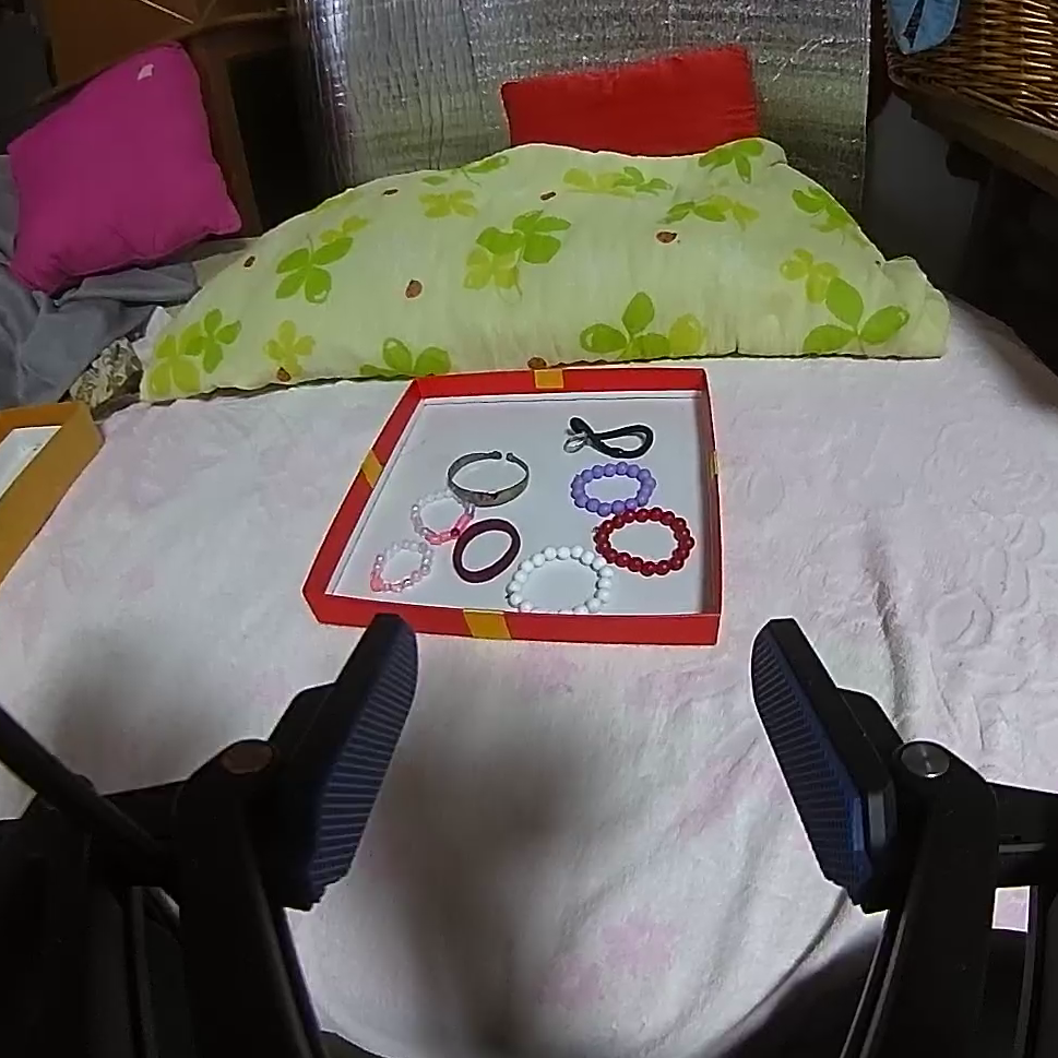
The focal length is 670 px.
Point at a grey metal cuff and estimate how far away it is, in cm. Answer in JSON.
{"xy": [489, 479], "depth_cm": 52.2}
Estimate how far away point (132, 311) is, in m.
0.785
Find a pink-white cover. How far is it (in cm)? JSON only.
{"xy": [894, 609], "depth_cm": 39.0}
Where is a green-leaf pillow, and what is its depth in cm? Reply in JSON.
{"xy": [546, 270], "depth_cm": 64.1}
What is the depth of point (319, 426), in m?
0.618
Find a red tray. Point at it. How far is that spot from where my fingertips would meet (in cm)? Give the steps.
Where the fingertips would meet: pixel (584, 634), depth ≈ 12.9 cm
Red tray: pixel (513, 628), depth ≈ 39.5 cm
Ahead = object depth − fingertip depth = 39.5 − 12.9 = 26.6 cm
Right of the fingertips ≈ -4.1 cm
Down from the fingertips ≈ 7.1 cm
Distance = √(ahead² + right² + down²) = √(26.6² + (-4.1)² + 7.1²) = 27.8 cm
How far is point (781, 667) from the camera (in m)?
0.105
